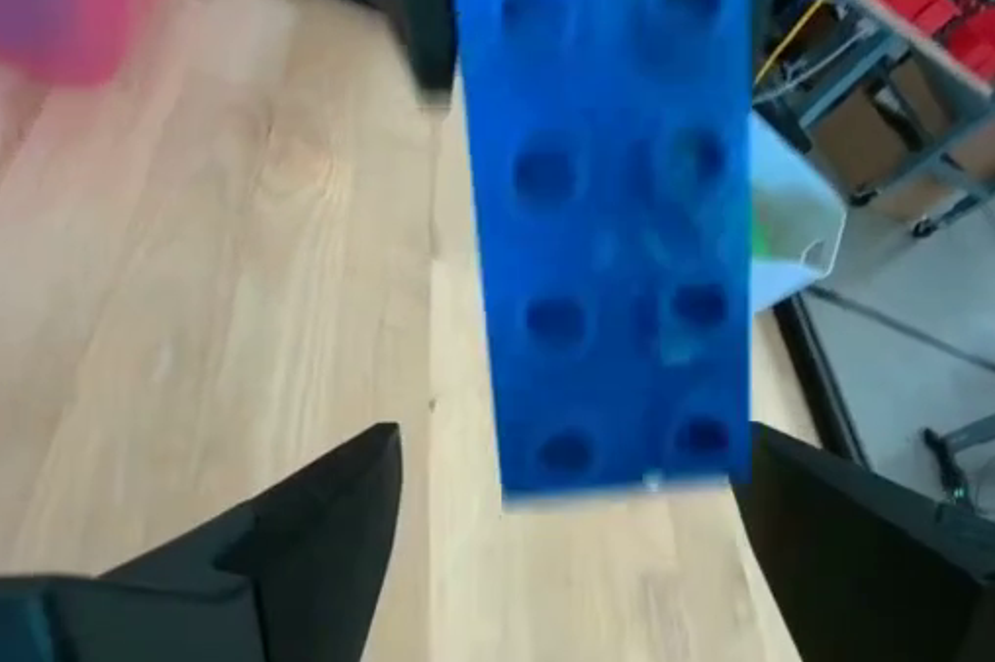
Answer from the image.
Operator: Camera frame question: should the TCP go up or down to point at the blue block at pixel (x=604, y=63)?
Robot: Up
